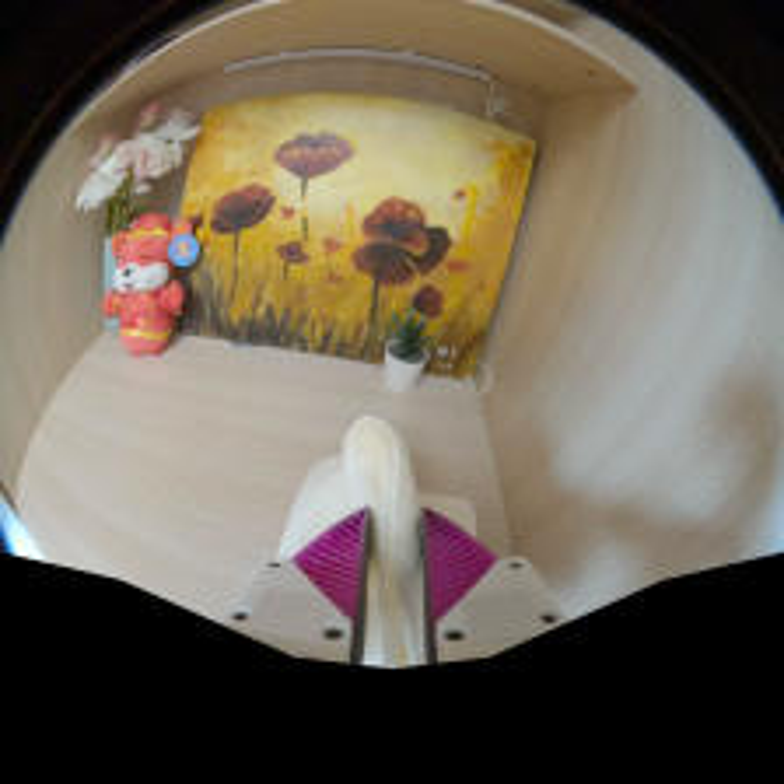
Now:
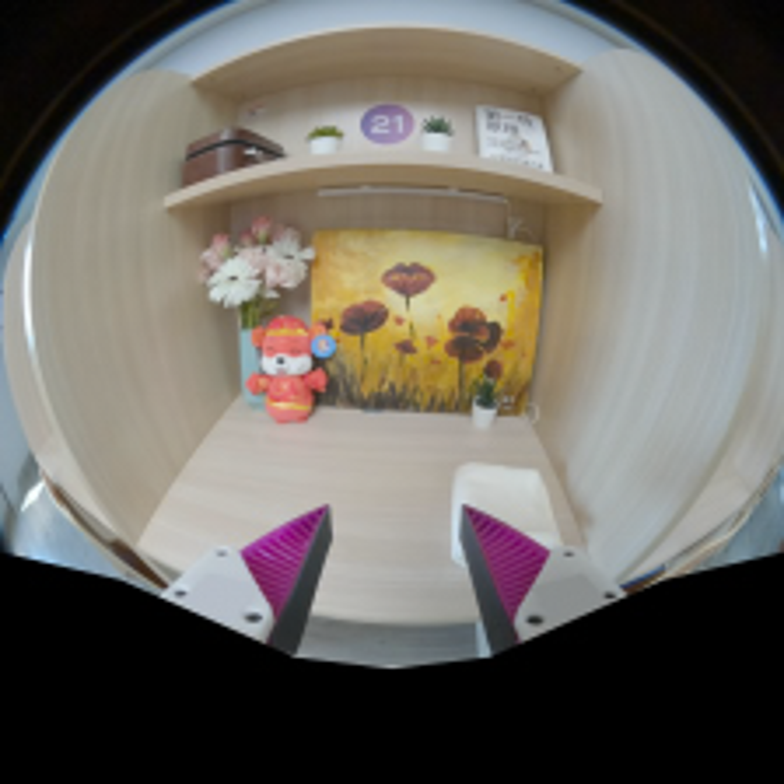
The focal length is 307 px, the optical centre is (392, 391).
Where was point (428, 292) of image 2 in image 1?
[338, 172]
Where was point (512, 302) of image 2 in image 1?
[474, 203]
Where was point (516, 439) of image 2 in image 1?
[448, 416]
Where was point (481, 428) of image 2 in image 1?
[395, 391]
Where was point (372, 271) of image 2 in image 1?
[264, 146]
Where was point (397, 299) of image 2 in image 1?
[289, 181]
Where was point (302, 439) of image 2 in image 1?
[145, 379]
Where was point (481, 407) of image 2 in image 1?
[398, 359]
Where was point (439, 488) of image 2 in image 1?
[293, 488]
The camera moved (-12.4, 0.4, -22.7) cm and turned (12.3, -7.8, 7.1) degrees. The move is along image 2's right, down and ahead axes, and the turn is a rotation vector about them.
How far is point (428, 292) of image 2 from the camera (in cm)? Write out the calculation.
Match in image 1: (338, 172)
Lens distortion: too large to triangulate
Depth by eye ≈ 59.6 cm
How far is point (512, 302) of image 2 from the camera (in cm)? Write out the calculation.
Match in image 1: (474, 203)
Lens distortion: too large to triangulate
Depth by eye ≈ 58.9 cm
